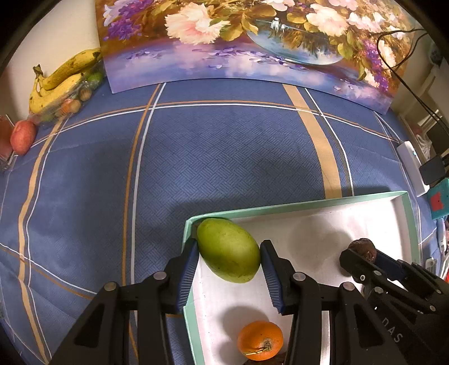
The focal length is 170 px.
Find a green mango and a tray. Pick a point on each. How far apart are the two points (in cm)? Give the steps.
Green mango: pixel (229, 251), depth: about 10.1 cm
Tray: pixel (219, 308), depth: about 11.9 cm
Offset across the image: about 5.8 cm
Depth offset = 11.9 - 10.1 = 1.8 cm
Total distance = sqrt(offset across the image^2 + depth offset^2) = sqrt(5.8^2 + 1.8^2) = 6.1 cm
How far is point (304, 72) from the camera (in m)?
0.21
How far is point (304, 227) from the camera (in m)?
0.15
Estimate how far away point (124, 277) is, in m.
0.12
